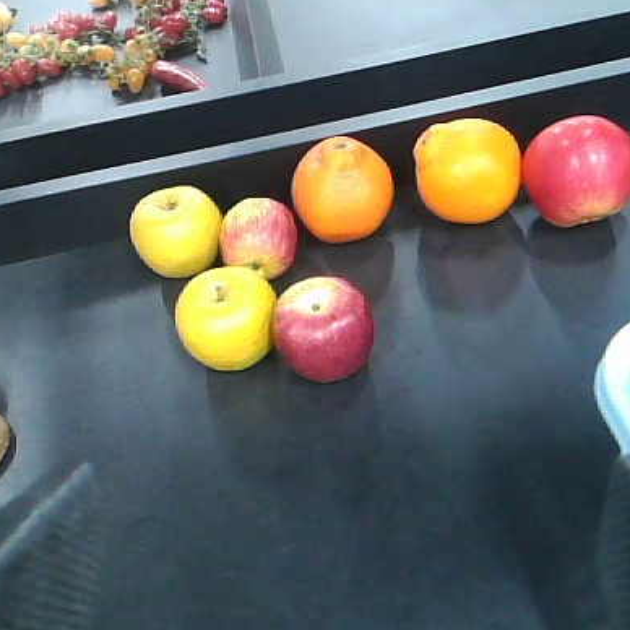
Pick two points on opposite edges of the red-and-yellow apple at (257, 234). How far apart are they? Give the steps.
Physical size ≈ 6.5 cm
Edge pixels: (223, 223), (296, 247)
Size in the image = √((296 − 223)² + (247 − 223)²) = 77 px
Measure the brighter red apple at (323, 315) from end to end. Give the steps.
Physical size ≈ 8.0 cm
Edge pixels: (323, 276), (323, 382)
Size in the image = 382 − 276 = 106 px
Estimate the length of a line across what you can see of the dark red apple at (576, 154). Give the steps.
Physical size ≈ 8.6 cm
Edge pixels: (568, 119), (593, 220)
Size in the image = √((593 − 568)² + (220 − 119)²) = 104 px
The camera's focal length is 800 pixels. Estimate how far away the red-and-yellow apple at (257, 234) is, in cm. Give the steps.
Distance from the camera = focal length × physical size ÷ size in the image = 800 × 6.5 ÷ 77 = 67.5 cm
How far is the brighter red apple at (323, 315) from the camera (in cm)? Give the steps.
Distance from the camera = focal length × physical size ÷ size in the image = 800 × 8.0 ÷ 106 = 60.4 cm
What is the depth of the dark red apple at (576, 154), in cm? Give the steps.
Distance from the camera = focal length × physical size ÷ size in the image = 800 × 8.6 ÷ 104 = 66.2 cm
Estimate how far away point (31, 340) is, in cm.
70.0
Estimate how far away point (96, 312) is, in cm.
71.4
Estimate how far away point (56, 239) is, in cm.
77.0
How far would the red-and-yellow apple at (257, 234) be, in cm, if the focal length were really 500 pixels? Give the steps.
Distance from the camera = focal length × physical size ÷ size in the image = 500 × 6.5 ÷ 77 = 42.2 cm
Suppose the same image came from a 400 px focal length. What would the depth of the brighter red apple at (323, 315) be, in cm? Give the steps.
Distance from the camera = focal length × physical size ÷ size in the image = 400 × 8.0 ÷ 106 = 30.2 cm
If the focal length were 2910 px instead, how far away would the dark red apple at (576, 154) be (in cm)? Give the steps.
Distance from the camera = focal length × physical size ÷ size in the image = 2910 × 8.6 ÷ 104 = 240.6 cm
